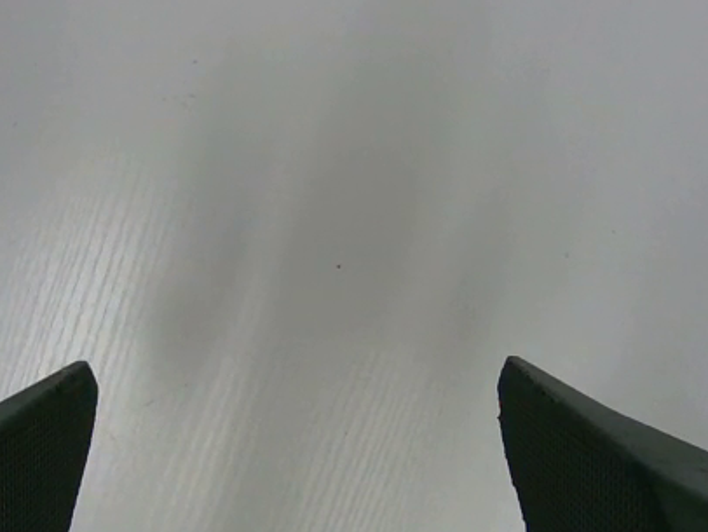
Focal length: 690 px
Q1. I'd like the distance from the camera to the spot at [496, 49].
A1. 31.8cm

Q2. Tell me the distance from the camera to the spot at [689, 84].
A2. 34.1cm

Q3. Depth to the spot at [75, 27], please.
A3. 27.5cm

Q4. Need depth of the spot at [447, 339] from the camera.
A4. 31.4cm

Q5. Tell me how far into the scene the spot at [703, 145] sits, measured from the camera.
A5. 34.3cm

